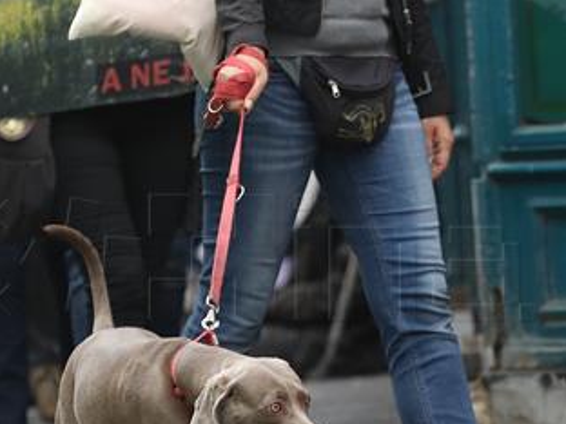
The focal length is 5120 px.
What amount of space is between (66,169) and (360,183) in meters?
1.58

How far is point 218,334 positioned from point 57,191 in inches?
67.9

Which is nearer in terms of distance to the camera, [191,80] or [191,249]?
[191,80]

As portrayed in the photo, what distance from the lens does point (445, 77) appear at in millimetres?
11899

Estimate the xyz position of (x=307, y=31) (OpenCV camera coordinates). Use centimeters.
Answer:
(5, -39, 1104)

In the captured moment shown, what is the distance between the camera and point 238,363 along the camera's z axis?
31.1 feet

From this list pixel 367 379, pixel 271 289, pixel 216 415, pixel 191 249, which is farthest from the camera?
pixel 367 379

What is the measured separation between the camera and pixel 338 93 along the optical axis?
36.4 feet

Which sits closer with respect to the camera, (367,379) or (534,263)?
(534,263)

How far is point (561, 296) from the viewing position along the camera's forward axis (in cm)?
1563

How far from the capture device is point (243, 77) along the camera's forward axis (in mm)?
10299

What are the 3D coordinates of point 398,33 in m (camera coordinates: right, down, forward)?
(0.26, -0.40, 11.43)

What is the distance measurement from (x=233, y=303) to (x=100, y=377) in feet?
3.45

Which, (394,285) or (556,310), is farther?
(556,310)

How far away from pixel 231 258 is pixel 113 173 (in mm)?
1765

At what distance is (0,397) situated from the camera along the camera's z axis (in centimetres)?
1636

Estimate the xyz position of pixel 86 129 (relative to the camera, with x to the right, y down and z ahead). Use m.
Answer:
(-0.50, -0.21, 12.91)

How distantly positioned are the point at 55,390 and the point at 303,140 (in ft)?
22.8

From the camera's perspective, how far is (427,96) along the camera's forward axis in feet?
38.9

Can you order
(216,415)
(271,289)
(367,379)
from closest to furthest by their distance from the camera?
1. (216,415)
2. (271,289)
3. (367,379)

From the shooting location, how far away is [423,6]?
11.6 metres

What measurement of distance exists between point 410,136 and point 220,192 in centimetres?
45

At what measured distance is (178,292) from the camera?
13215 mm
